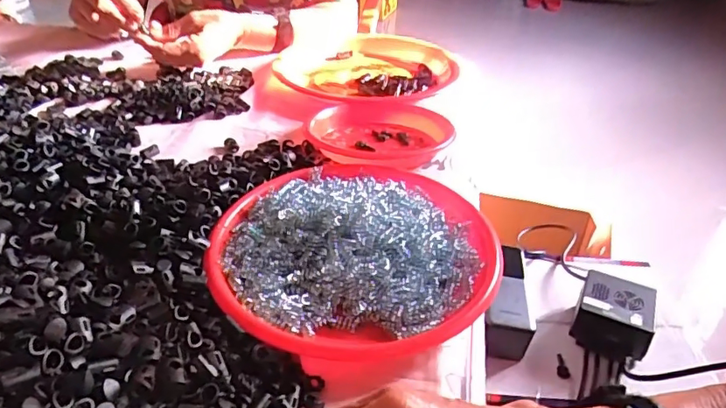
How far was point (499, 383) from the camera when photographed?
53.4cm

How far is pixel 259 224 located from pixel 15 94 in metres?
0.449

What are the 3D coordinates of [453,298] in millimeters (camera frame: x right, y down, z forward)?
(67, 70, 388)

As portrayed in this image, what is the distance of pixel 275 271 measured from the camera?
0.399 m

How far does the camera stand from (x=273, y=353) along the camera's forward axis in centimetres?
34.1

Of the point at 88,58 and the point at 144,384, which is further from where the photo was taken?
the point at 88,58

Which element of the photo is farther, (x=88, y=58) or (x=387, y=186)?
(x=88, y=58)

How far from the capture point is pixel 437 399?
0.263m

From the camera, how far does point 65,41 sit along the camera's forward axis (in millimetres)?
912

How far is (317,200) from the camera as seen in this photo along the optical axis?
1.470 ft

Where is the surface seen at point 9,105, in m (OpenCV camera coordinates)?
(-0.429, -0.119, 0.636)

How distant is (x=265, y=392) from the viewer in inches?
12.79

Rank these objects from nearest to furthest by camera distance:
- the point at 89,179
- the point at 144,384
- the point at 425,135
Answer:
the point at 144,384, the point at 89,179, the point at 425,135

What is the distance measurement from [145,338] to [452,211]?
27.1cm

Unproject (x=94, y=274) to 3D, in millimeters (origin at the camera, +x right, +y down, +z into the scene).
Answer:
(-200, 52, 391)

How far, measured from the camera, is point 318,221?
1.389 ft

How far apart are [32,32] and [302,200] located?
74.3cm

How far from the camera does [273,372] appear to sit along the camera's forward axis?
0.335m

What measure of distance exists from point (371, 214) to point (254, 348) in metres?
0.146

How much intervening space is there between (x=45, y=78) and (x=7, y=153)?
0.260 metres

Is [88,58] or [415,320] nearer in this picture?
[415,320]

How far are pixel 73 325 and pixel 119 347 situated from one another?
0.032 m

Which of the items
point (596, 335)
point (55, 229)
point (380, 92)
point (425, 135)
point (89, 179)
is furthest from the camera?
point (380, 92)
